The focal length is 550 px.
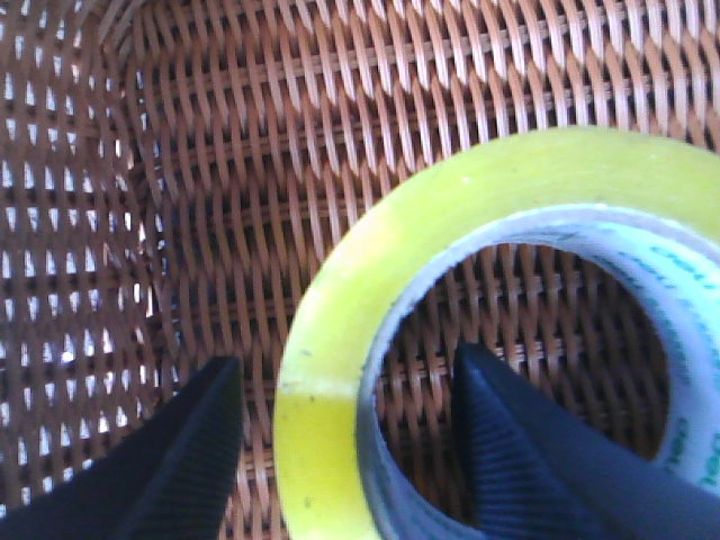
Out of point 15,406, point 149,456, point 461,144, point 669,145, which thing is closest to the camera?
point 149,456

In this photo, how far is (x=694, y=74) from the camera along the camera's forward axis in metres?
0.156

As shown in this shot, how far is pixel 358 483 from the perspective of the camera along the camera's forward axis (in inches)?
4.26

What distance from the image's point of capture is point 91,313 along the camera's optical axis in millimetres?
153

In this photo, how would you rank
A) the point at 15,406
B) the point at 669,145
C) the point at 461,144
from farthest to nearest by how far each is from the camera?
the point at 461,144
the point at 15,406
the point at 669,145

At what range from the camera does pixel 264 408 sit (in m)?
0.163

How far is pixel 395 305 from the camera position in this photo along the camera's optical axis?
109 mm

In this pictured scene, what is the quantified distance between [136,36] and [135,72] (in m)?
0.012

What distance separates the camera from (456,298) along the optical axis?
159 mm

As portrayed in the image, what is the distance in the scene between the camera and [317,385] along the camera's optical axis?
11.0cm

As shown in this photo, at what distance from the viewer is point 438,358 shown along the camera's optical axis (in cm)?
15.9

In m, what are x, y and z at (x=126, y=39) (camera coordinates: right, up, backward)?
(-0.074, 0.065, -0.176)

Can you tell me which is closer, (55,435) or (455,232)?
(455,232)

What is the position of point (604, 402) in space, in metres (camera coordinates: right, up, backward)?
(0.067, -0.043, -0.153)

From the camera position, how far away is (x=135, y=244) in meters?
0.169

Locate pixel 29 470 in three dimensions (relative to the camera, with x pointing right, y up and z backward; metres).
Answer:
(-0.077, -0.053, -0.130)

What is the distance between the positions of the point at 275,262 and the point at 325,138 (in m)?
0.041

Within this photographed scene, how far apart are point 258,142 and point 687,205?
116 millimetres

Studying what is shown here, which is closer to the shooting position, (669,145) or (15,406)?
(669,145)

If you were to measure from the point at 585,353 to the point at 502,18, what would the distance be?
0.100 m

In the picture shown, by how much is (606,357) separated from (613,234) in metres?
0.050

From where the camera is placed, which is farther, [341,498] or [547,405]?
[341,498]
